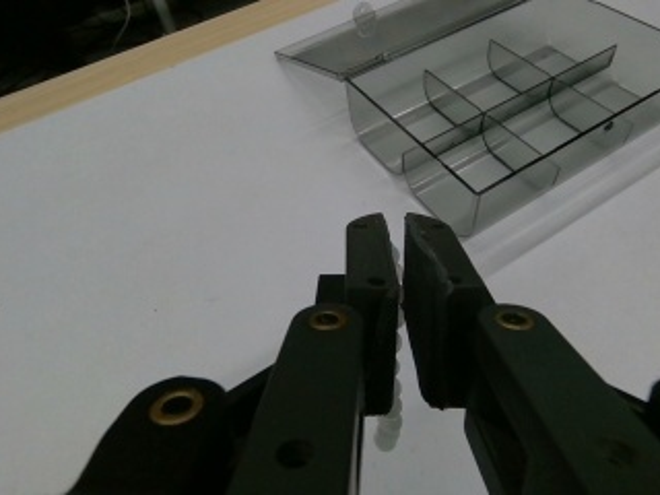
Which one is deeper in the image, the surface at 555,411 or the surface at 566,159?
(a) the surface at 555,411
(b) the surface at 566,159
-> (b) the surface at 566,159
Which one is deeper in the image, the surface at 9,69 or the surface at 473,423?
(a) the surface at 9,69
(b) the surface at 473,423
-> (a) the surface at 9,69
Which one is deeper in the image, the surface at 7,188 or the surface at 380,328?
(a) the surface at 380,328
(b) the surface at 7,188
-> (b) the surface at 7,188
Based on this photo, what's the distance between the surface at 7,188 and the surface at 566,159?
(a) 35.9 cm
(b) 78.7 cm
(c) 16.4 cm
-> (a) 35.9 cm
